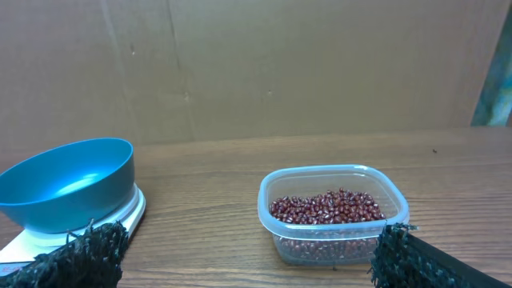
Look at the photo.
**Question:** To set a sponge in the same half of the image as the part of the white scale located at (33, 243), should the robot put it in the right or left half?
**Answer:** Left.

**Question:** From the viewpoint of someone looking out from the camera, is the white scale located at (33, 243) on their right or left?
**Answer:** Left.

